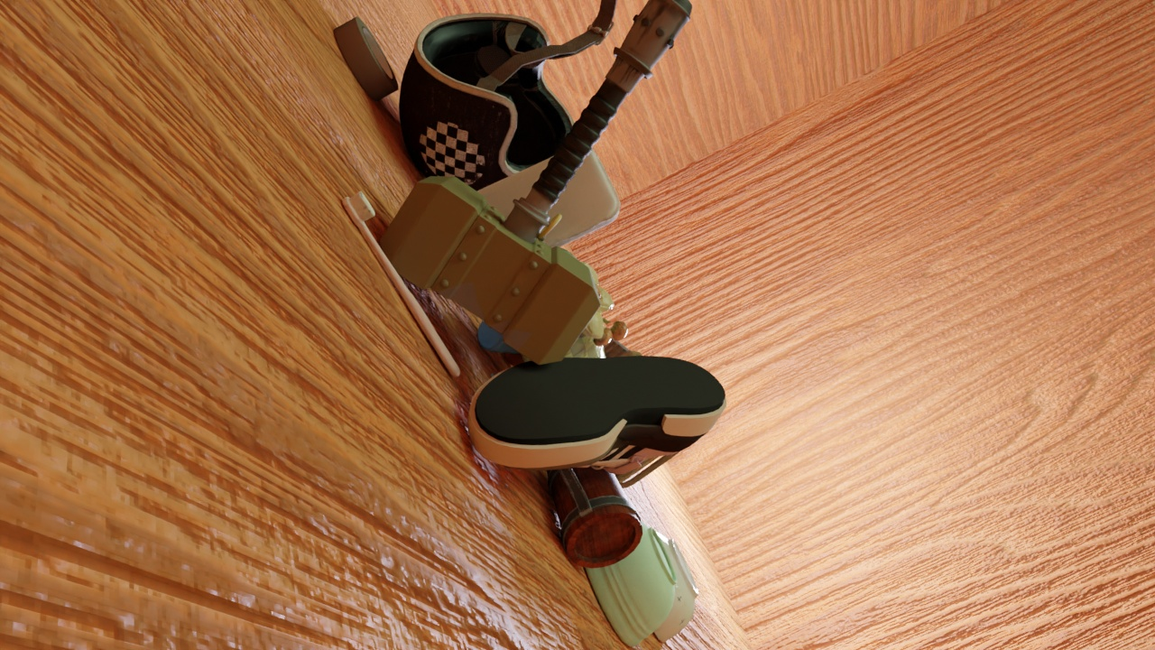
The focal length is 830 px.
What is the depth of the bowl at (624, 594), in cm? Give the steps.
Endpoints: (587, 568), (636, 646)
Real span ≈ 10.3 cm
Apparent span = √((636 − 587)² + (646 − 568)²) = 92 px
Depth = focal length × real span / apparent span = 830 × 10.3 / 92 = 92.9 cm
